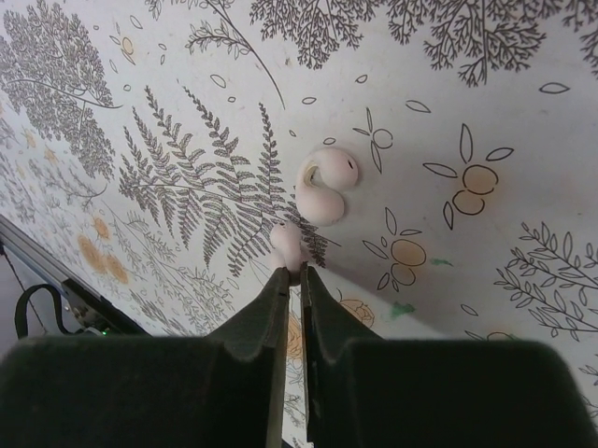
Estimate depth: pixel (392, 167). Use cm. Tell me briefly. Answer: The depth of pixel (392, 167) is 12.0 centimetres.
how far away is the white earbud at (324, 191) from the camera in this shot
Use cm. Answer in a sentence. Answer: From the lens, the white earbud at (324, 191) is about 13.5 centimetres away.
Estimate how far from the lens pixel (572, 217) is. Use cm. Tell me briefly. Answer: Judging by eye, pixel (572, 217) is 9.6 centimetres from the camera.
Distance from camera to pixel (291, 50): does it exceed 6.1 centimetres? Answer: Yes.
